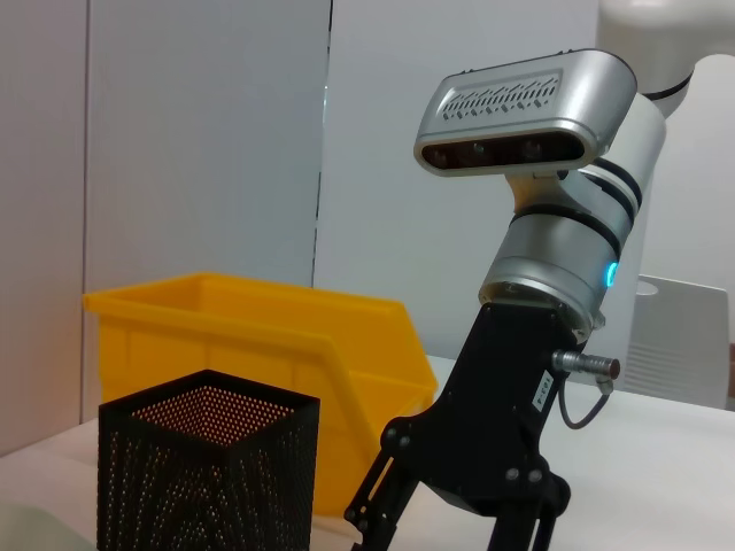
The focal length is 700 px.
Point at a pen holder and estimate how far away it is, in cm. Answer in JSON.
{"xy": [208, 452], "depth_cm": 28.1}
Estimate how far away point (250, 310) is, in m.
0.58
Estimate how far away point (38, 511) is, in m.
0.31
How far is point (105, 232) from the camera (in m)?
0.56
